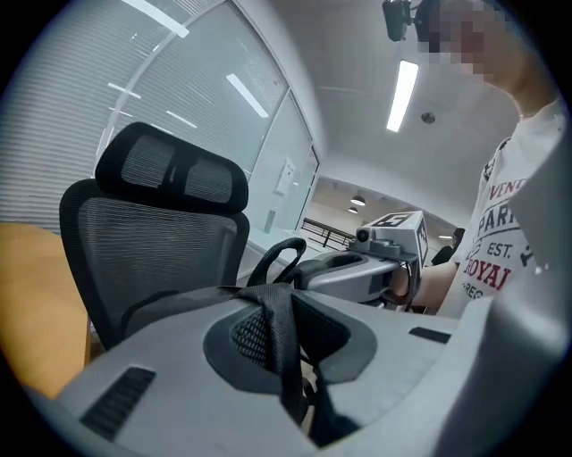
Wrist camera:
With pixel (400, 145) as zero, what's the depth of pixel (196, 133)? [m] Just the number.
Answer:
-1.48
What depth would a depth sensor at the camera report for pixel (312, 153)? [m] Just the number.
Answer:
2.38
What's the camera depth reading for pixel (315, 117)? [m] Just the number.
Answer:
1.80
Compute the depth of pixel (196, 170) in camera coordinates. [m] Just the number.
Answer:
0.29
